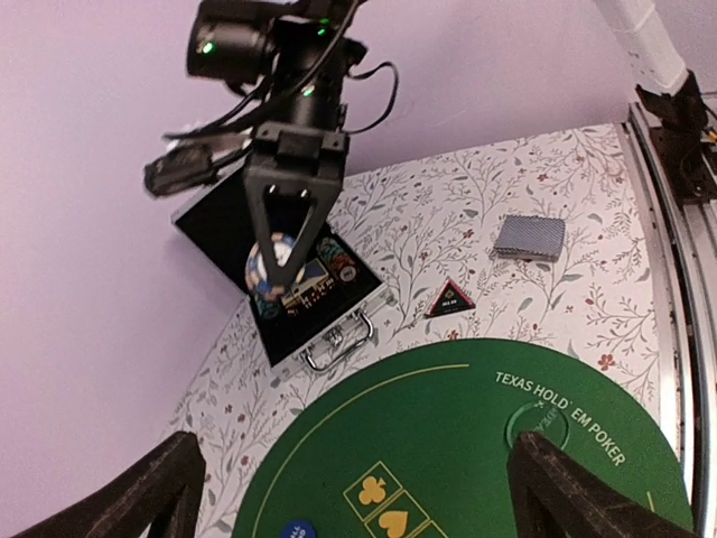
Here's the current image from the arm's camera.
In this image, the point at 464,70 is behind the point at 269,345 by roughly 10 centimeters.
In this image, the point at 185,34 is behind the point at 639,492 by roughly 44 centimeters.
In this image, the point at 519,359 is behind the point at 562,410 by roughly 7 centimeters.
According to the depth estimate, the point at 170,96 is 63 centimeters from the camera.
